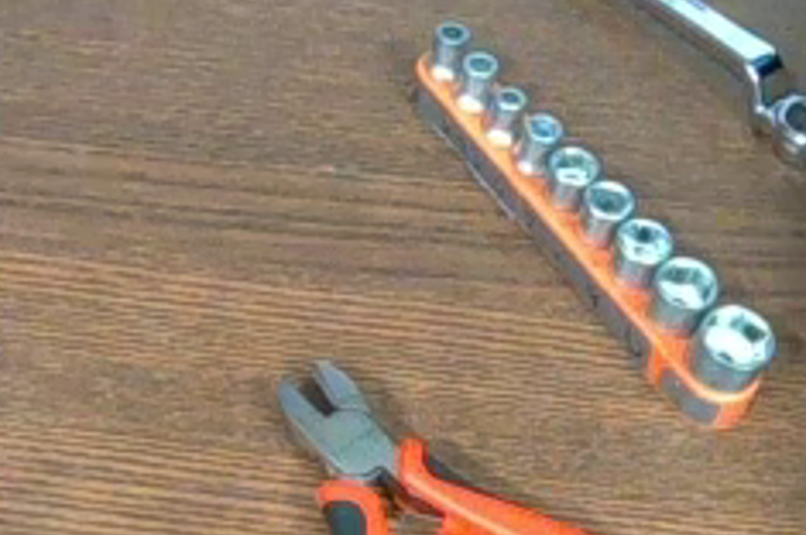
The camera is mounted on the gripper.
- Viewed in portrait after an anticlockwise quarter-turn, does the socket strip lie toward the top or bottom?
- top
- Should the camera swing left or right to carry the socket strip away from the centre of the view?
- left
